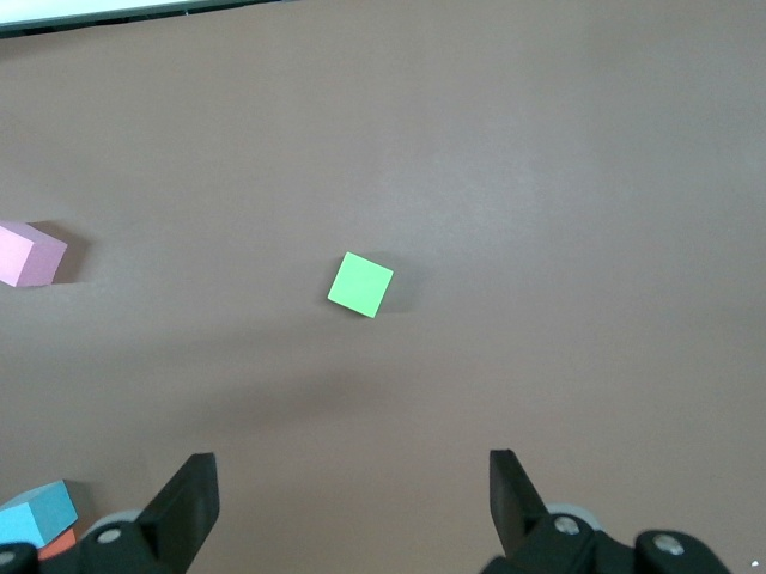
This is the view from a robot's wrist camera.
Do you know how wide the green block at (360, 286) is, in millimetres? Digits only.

61

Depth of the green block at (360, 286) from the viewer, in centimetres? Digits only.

54.7

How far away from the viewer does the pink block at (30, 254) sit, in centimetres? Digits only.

53.9

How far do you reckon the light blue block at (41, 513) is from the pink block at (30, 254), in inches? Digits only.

12.7

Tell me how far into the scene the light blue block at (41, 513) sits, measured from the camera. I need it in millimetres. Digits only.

570

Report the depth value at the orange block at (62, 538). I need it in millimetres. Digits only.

610

